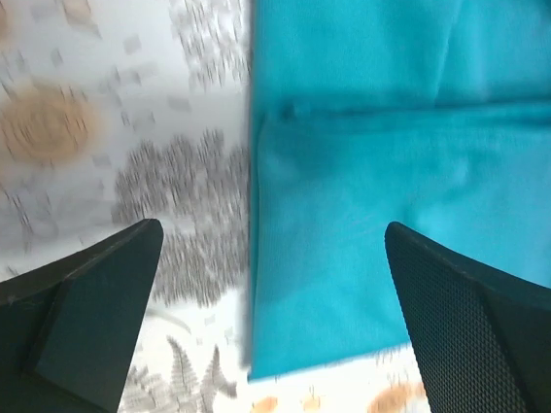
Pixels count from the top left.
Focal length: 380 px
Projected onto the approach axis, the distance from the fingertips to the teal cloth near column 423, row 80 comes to 6.4 centimetres.
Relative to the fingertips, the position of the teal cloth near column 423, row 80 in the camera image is higher.
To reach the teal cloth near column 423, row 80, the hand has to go right.
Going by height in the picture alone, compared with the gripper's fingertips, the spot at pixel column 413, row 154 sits higher.
